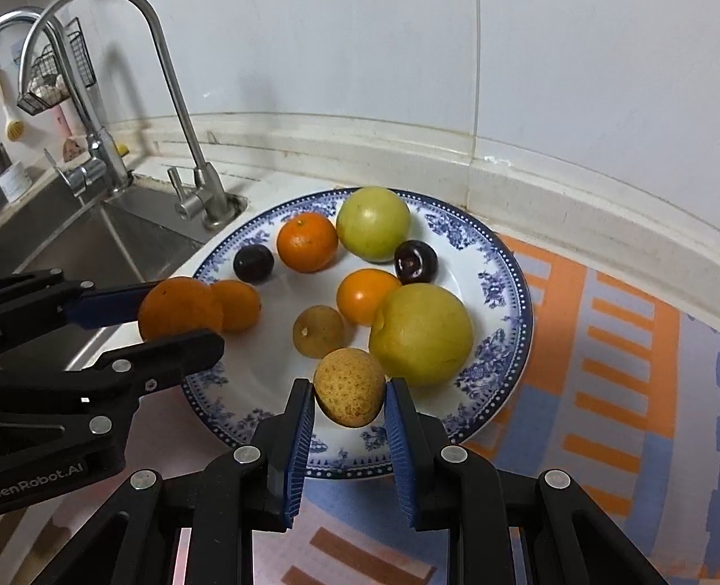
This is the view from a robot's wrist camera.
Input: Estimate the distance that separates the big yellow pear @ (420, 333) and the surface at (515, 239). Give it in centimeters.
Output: 13.8 centimetres
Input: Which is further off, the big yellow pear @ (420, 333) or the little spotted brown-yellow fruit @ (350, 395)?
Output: the big yellow pear
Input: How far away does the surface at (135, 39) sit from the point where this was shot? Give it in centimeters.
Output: 31.3 centimetres
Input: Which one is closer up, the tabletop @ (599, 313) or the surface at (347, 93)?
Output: the tabletop @ (599, 313)
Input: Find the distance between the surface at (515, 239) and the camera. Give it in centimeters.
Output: 23.7 centimetres
